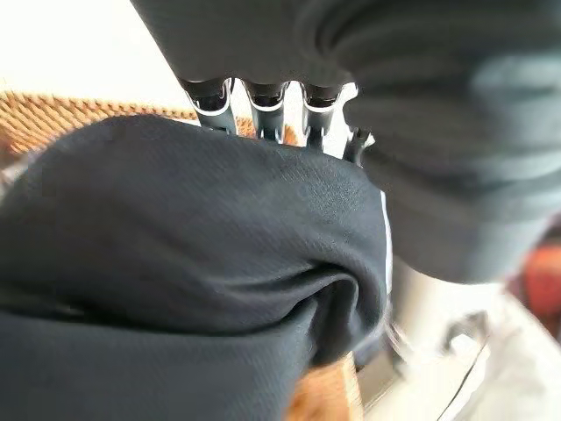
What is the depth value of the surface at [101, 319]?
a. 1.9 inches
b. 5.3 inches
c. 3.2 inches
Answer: c
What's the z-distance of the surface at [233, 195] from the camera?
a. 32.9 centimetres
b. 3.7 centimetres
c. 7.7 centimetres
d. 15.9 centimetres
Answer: c
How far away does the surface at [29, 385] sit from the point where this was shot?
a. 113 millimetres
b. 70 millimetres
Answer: b
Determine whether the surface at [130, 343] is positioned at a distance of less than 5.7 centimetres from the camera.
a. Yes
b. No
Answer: b
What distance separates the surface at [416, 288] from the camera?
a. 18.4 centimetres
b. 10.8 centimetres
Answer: b
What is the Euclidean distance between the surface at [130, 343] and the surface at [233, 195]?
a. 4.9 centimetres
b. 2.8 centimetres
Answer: a
